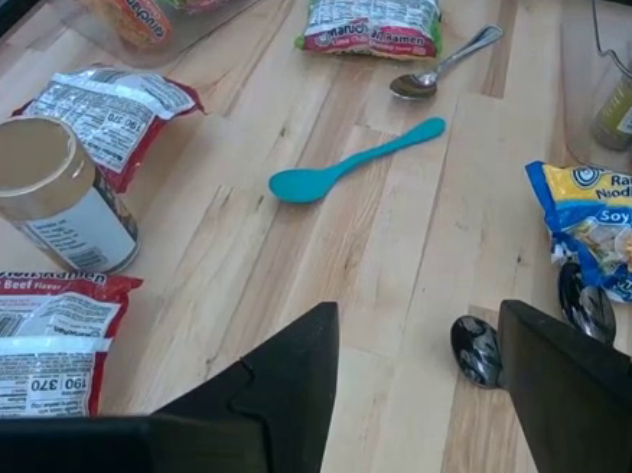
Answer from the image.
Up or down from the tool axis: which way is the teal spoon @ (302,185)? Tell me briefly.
Move the gripper down.
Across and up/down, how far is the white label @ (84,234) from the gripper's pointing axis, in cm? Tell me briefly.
It's 20 centimeters to the left and 4 centimeters down.
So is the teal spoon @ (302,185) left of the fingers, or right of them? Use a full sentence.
In the photo, the teal spoon @ (302,185) is found to the left of the gripper.
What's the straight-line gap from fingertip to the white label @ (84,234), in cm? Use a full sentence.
The distance from the fingertips to the white label @ (84,234) is 27 centimeters.
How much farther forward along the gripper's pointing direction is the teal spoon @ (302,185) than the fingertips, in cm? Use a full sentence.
The along-axis distance from the fingertips to the teal spoon @ (302,185) works out to 28 centimeters.
